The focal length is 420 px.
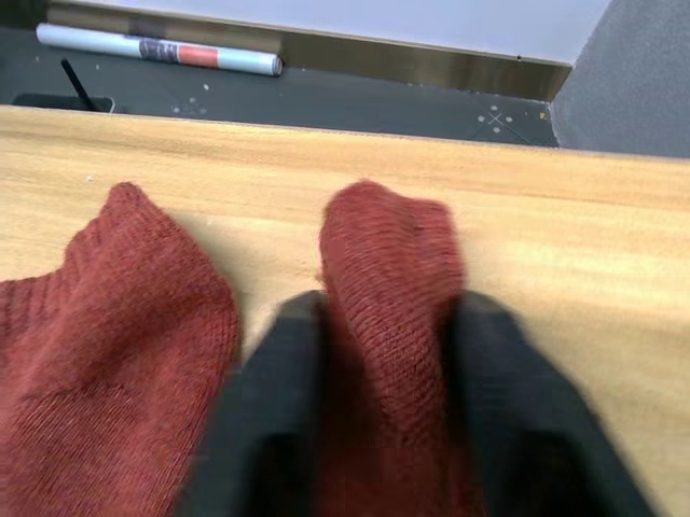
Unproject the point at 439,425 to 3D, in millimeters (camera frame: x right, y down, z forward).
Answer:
(17, 31, 78)

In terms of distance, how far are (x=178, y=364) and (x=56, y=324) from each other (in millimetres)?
28

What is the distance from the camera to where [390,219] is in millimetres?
95

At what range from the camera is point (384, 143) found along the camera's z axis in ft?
0.436

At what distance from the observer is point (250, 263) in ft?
0.377

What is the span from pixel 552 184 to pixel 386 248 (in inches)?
2.51

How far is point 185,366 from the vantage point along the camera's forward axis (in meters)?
0.096

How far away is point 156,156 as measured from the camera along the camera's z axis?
0.136 metres

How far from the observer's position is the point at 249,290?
11.1cm

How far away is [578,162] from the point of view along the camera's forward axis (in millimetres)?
125

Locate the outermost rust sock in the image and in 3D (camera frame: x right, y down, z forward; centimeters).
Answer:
(390, 323), at (0.8, 1.2, 7.9)

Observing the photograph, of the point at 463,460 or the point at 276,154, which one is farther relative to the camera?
the point at 276,154

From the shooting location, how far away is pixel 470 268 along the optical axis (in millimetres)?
114

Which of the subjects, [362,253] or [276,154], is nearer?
[362,253]

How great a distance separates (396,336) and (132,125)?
0.120 m

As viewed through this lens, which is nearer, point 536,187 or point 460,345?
point 460,345

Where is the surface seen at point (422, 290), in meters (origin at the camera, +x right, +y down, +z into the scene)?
(0.016, 0.007, 0.086)
